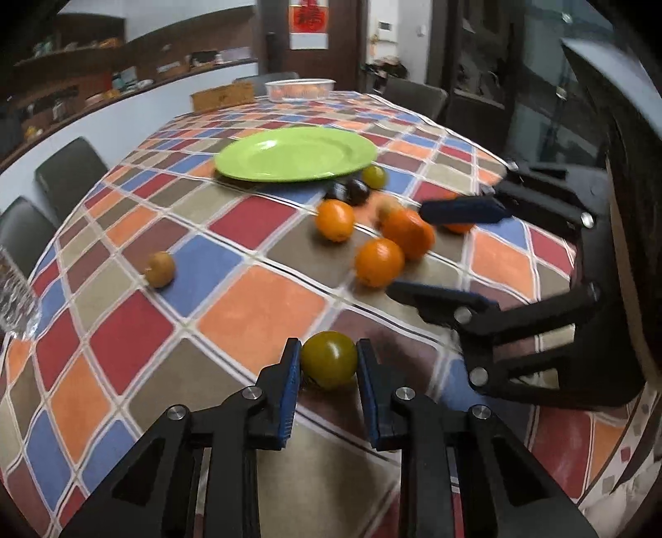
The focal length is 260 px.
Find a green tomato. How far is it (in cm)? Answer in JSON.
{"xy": [328, 359], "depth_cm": 10.9}
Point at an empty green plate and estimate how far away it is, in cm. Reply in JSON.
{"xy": [296, 154], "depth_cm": 32.9}
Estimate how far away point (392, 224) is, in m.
0.175
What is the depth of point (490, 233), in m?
0.223
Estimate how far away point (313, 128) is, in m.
0.378
